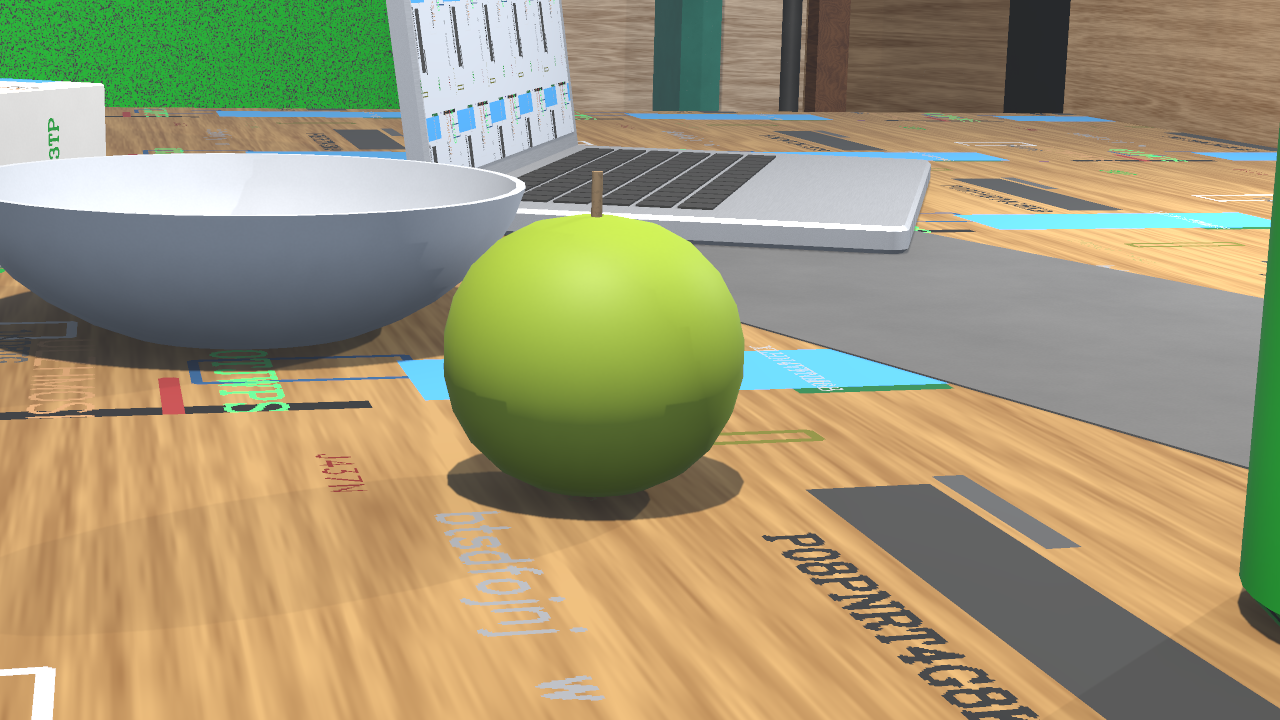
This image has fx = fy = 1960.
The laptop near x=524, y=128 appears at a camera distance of 1047 mm.
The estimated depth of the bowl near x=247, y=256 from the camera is 551 mm.
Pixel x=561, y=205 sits 878 mm from the camera.
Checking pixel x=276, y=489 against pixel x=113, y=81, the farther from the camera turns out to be pixel x=113, y=81.
